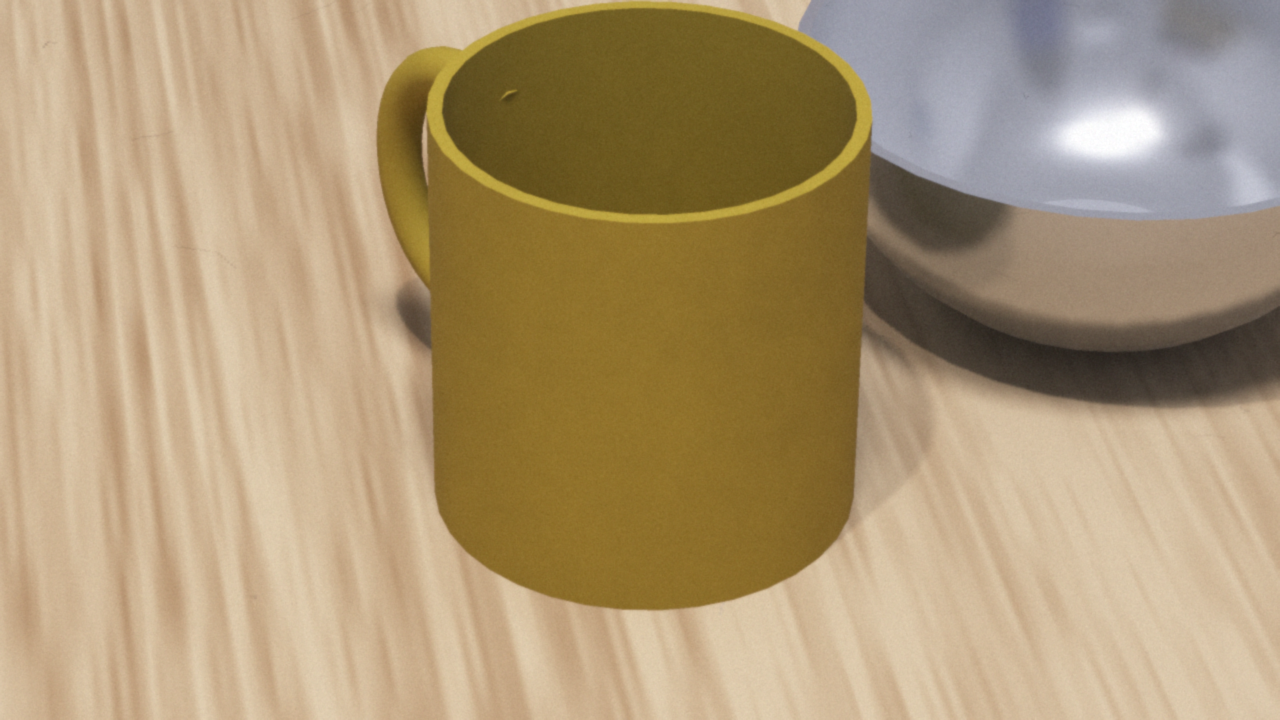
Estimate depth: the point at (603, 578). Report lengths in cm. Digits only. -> 79.5
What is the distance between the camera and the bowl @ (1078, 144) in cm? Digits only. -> 93.5
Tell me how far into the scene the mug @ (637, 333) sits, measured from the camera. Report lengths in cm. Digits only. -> 76.2
